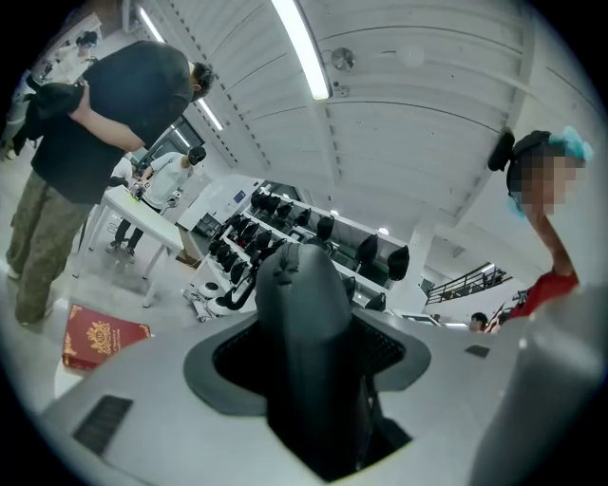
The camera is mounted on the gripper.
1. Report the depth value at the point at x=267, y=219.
186 cm
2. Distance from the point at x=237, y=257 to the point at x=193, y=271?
169 cm
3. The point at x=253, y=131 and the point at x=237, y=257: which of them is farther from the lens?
the point at x=253, y=131
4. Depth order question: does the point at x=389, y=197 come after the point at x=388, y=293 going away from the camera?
yes
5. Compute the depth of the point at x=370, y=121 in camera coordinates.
125 cm
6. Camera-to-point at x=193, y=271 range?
231 cm
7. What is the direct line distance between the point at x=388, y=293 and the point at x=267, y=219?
161 cm
